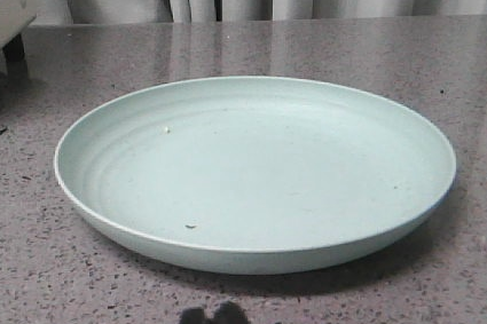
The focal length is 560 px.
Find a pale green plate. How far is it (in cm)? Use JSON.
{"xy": [229, 174], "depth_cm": 31.0}
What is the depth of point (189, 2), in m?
0.63
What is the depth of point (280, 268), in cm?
21.9
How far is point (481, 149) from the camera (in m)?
0.34
